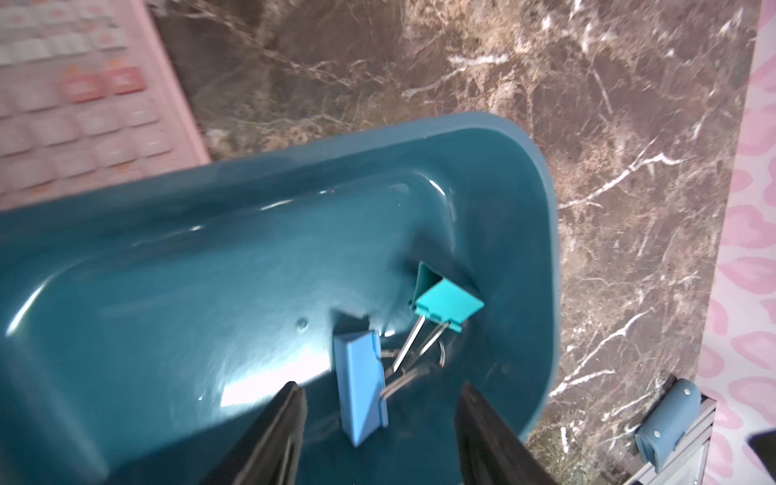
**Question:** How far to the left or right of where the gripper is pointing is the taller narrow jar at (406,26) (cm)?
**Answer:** This photo doesn't show any taller narrow jar.

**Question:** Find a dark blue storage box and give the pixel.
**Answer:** (542,209)

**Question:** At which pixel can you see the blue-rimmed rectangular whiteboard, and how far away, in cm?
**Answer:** I can't tell, because I don't see any blue-rimmed rectangular whiteboard.

